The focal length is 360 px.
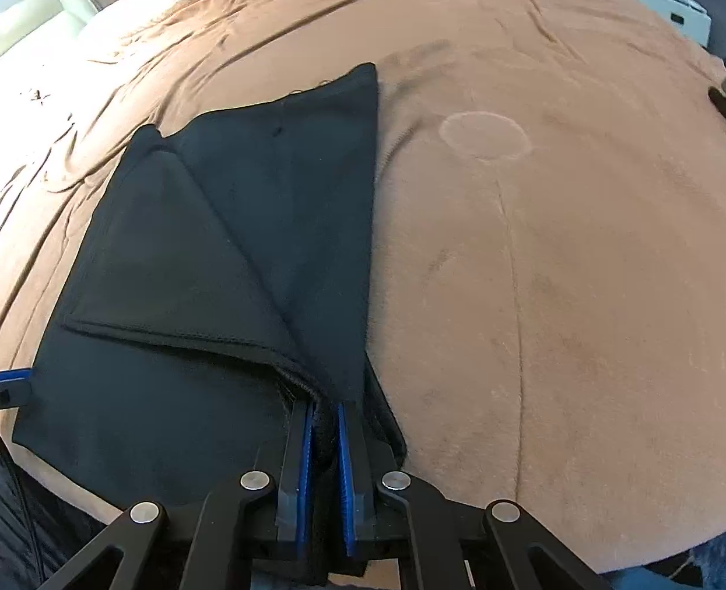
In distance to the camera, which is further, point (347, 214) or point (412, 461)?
point (347, 214)

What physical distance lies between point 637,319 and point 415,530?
0.540 feet

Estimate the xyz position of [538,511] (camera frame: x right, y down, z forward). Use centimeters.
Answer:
(7.1, 8.2, 11.6)

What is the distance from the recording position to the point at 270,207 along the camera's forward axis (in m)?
0.22

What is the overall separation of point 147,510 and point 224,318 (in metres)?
0.12

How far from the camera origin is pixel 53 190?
0.41 m

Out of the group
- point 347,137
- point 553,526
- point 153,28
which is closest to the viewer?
point 553,526

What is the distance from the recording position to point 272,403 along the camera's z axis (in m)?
0.15

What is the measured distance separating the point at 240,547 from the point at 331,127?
25.2 centimetres

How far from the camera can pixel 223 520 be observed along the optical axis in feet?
0.20

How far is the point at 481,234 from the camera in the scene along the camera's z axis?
0.20m

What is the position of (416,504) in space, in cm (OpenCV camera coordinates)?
(1.2, 4.4, 7.0)

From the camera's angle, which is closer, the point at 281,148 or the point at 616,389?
the point at 616,389

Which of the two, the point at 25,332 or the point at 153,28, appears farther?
the point at 153,28

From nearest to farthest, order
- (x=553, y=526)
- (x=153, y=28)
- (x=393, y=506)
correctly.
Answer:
1. (x=393, y=506)
2. (x=553, y=526)
3. (x=153, y=28)

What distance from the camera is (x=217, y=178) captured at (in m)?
0.24

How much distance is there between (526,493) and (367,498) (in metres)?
0.09

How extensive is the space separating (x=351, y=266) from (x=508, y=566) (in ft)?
0.50

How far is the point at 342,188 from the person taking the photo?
8.48 inches

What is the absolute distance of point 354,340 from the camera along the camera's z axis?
164 mm

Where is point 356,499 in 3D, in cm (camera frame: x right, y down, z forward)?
(-0.1, 4.4, 7.3)

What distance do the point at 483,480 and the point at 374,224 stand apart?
0.14m

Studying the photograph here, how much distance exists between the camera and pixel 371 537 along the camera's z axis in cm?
6.4
